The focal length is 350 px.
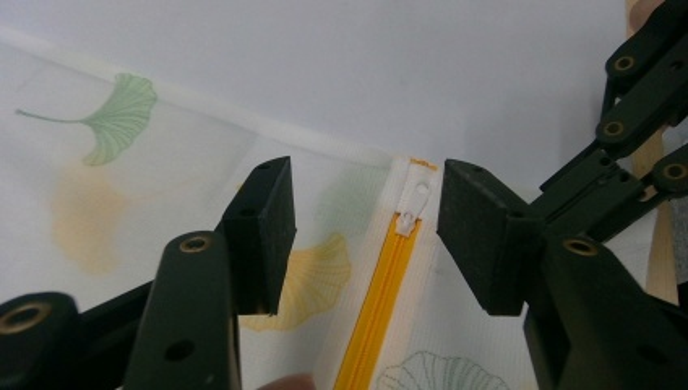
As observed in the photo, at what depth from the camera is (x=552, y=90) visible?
20.1 cm

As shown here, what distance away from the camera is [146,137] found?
16.7 cm

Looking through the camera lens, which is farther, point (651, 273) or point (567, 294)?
point (651, 273)

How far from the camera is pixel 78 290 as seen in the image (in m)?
0.13

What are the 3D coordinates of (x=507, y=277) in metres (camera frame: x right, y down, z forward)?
(0.036, 0.018, 0.078)

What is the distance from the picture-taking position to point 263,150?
0.17 metres

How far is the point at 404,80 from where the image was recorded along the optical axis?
7.72 inches

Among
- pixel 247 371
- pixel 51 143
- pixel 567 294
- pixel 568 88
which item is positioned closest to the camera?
pixel 567 294

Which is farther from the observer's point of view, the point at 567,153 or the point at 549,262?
the point at 567,153

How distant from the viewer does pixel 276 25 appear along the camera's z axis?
0.21 meters

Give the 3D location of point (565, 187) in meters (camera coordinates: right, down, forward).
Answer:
(0.077, -0.003, 0.121)

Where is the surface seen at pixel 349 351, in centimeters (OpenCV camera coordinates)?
(0.2, 5.7, 12.7)

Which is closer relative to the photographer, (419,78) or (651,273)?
(651,273)

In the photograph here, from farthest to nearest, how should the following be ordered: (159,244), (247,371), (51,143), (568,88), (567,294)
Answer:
(568,88), (51,143), (159,244), (247,371), (567,294)

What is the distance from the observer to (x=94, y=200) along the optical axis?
0.15 m

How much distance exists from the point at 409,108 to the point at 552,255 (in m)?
0.13

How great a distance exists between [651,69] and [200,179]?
0.17 metres

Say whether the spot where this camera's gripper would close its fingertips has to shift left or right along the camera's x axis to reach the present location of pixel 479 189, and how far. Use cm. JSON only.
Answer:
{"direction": "right", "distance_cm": 2.8}

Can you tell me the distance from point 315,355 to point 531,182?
0.13 metres

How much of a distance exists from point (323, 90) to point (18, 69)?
0.16 metres

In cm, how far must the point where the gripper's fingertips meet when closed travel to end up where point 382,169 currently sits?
5.9

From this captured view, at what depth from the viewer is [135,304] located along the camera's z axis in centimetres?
6.5

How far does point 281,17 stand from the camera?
215mm

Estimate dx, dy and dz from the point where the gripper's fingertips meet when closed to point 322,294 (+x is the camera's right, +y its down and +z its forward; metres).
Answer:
(-0.013, 0.043, 0.029)

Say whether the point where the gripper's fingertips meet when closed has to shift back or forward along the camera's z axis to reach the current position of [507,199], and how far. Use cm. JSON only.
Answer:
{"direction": "back", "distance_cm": 2.7}

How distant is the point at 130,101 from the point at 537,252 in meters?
0.19

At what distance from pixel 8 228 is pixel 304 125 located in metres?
0.13
